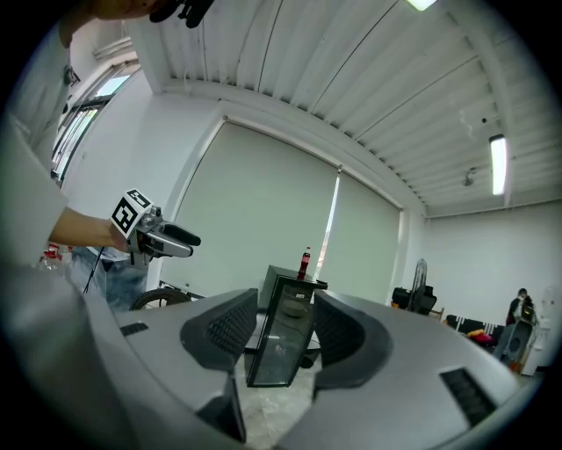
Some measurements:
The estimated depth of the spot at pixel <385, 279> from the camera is 1.98 m.
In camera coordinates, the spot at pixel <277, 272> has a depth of 0.90 m.
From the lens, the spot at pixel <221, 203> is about 1.33 m away.
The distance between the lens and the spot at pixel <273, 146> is 1.55 m.
